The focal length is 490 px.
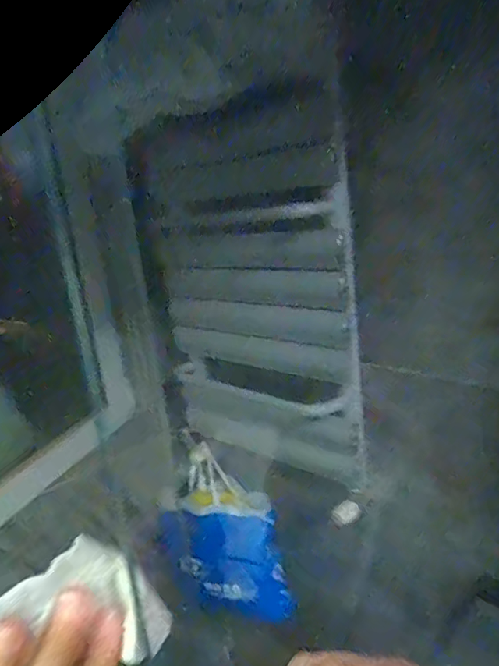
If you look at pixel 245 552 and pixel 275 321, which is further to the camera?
pixel 245 552

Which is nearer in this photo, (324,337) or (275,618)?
(324,337)

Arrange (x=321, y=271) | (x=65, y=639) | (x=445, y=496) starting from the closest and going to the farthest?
1. (x=65, y=639)
2. (x=321, y=271)
3. (x=445, y=496)

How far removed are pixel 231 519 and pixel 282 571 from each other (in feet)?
0.521

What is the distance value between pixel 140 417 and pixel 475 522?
70.3cm

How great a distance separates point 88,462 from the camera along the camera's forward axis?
1.062m

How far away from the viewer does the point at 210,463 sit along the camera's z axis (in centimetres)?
111.6

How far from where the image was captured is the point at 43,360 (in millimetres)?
989

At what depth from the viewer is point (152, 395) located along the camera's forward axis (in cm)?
111.1

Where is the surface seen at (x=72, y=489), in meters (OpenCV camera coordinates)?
(-0.370, 0.327, 1.031)

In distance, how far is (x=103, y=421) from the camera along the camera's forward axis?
110.5 cm

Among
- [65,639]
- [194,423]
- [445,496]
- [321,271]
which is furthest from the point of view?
[194,423]

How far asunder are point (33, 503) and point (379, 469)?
2.165 feet

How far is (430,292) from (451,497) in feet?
1.272

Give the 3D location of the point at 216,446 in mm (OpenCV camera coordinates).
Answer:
(-74, 254, 1104)

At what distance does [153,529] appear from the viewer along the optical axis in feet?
3.714

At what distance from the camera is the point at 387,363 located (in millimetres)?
814

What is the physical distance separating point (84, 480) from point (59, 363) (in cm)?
25.6

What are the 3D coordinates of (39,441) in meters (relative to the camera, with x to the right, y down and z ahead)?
(-0.412, 0.212, 0.966)

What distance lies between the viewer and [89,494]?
3.466ft

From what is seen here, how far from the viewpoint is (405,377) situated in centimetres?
81.1

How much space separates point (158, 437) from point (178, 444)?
1.89 inches

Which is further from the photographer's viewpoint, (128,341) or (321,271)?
(128,341)
